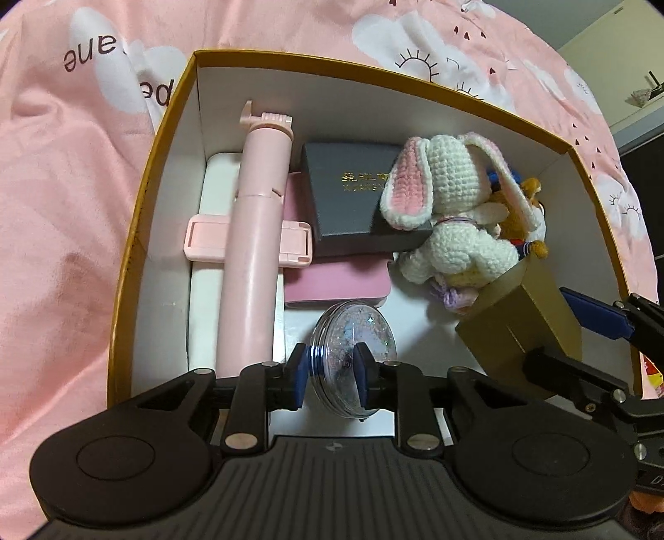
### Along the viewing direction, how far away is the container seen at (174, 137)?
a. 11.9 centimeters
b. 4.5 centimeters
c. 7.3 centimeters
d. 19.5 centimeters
a. 11.9 centimeters

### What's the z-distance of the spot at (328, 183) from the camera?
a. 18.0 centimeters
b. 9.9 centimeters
a. 18.0 centimeters

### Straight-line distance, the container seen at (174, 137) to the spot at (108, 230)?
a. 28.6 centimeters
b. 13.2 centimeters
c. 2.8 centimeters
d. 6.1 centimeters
d. 6.1 centimeters

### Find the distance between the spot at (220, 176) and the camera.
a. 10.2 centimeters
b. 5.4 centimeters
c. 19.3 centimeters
c. 19.3 centimeters

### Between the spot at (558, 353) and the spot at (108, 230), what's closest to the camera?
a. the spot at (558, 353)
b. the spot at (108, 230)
a. the spot at (558, 353)

